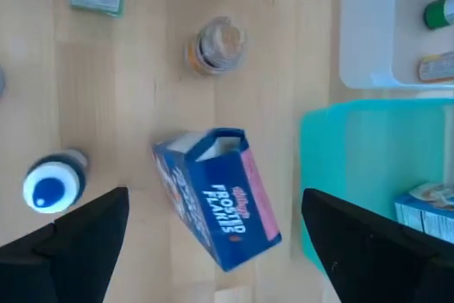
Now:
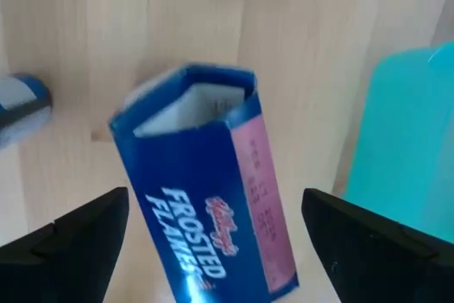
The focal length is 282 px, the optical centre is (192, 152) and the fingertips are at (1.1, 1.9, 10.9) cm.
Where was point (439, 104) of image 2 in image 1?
[338, 138]
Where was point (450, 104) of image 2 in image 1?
[342, 137]
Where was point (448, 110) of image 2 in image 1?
[343, 141]
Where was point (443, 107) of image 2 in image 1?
[340, 140]
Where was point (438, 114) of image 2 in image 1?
[339, 144]
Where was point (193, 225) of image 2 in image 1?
[228, 202]
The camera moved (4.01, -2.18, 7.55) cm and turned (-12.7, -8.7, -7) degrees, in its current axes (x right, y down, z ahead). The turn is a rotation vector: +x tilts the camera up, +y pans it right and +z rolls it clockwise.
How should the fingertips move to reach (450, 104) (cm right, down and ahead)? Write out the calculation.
Same point in image 1: (342, 137)
Lens distortion: small
With the camera's turn undone = (342, 137) rotated by (12.7, 8.7, 7) degrees = (413, 92)
Disparity in x = 413 - 450 = -37 px
Pixels from centre = 413 - 192 = 221 px
Depth = (focal length * move right - pixels from centre * move ahead) / disparity = (282 * 4.01 - 221 * 7.55) / (-37) = (1130.82 - 1668.55) / (-37) = -537.73 / (-37) = 14.5 cm
Right of the camera = (x - centre x) * depth / focal length = (450 - 192) * 14.5 / 282 = 13.3 cm
Down from the camera = (y - centre y) * depth / focal length = (104 - 152) * 14.5 / 282 = -2.5 cm
From the fingertips = (right, down, depth) - fingertips = (13.3, -2.5, 14.5) - (1.1, 1.9, 10.9) = (12.2, -4.4, 3.6) cm
Between the fingers? no
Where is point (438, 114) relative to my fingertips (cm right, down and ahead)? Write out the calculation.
Same point in image 1: (339, 144)
Lens distortion: small
With the camera's turn undone = (339, 144) rotated by (12.7, 8.7, 7) degrees = (407, 99)
Disparity in x = 407 - 438 = -31 px
Pixels from centre = 407 - 192 = 215 px
Depth = (focal length * move right - pixels from centre * move ahead) / disparity = (282 * 4.01 - 215 * 7.55) / (-31) = (1130.82 - 1623.25) / (-31) = -492.43 / (-31) = 15.9 cm
Right of the camera: about 14.1 cm
Down from the camera: about -2.2 cm
From the fingertips = (right, down, depth) - fingertips = (14.1, -2.2, 15.9) - (1.1, 1.9, 10.9) = (13.0, -4.1, 5.0) cm
Between the fingers? no
